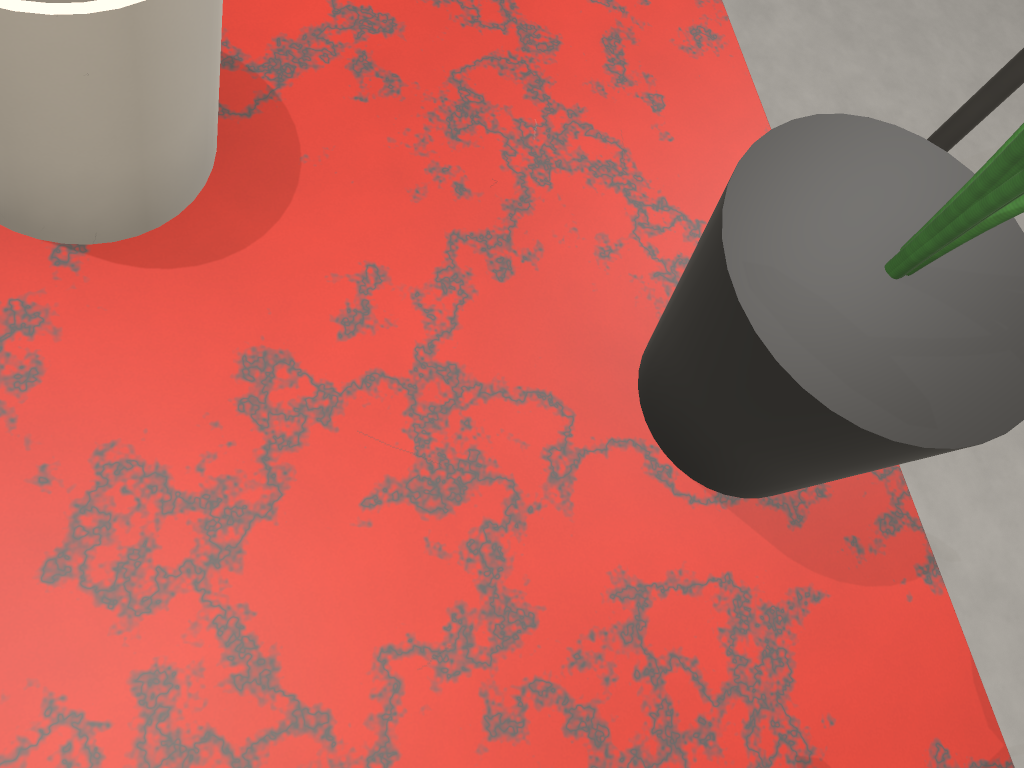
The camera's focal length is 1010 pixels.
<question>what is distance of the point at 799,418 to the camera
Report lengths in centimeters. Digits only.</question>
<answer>24.0</answer>
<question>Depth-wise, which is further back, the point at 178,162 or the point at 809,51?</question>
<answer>point at 809,51</answer>
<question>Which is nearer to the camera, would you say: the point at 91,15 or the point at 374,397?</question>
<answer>point at 91,15</answer>
